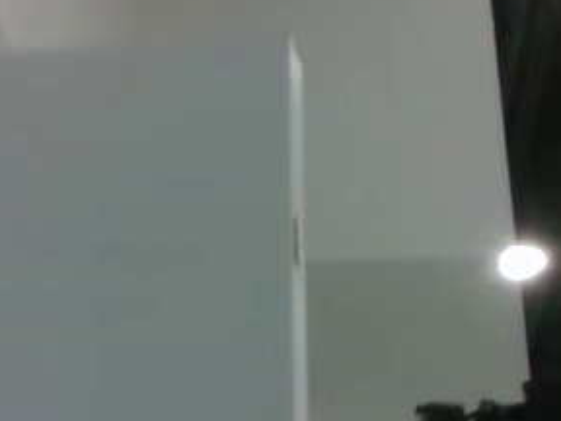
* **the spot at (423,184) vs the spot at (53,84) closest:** the spot at (53,84)
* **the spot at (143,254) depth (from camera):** 0.91 m
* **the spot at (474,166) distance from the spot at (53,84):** 1.18 m
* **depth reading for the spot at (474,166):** 2.08 m
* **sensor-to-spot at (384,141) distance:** 2.13 m
